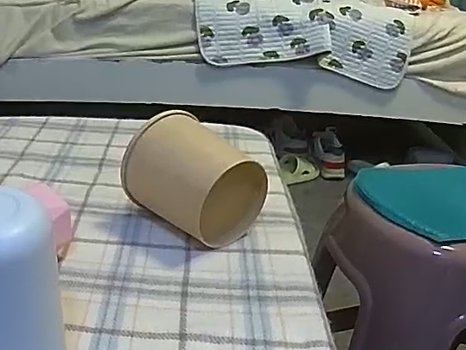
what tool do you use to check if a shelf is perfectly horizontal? a spirit level
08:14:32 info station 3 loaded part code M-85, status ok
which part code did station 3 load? station 3 loaded part code M-85.
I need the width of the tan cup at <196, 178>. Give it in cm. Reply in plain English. About 7.8cm.
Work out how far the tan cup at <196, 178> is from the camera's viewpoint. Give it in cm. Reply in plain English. 38.1cm from the camera.
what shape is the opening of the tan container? the opening is round.
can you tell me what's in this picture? a tan container lies on its side on a plaid-covered surface, with a stool with a teal top to the right and shoes on the floor behind.
